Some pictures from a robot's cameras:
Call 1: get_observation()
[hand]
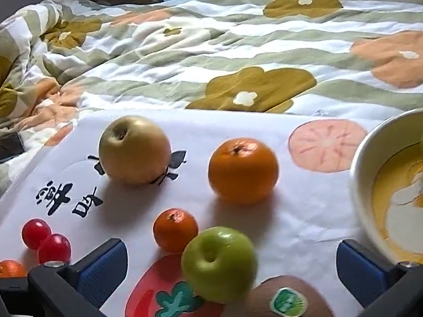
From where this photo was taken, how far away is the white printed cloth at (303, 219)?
293 mm.
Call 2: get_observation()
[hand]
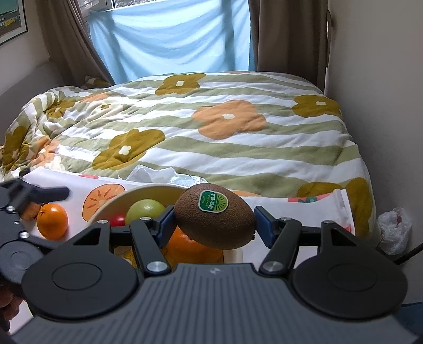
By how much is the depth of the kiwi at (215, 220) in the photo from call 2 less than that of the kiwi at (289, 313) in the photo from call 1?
84 mm.
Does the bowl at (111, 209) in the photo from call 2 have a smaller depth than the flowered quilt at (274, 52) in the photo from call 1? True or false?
True.
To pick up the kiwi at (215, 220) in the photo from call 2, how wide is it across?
57 mm.
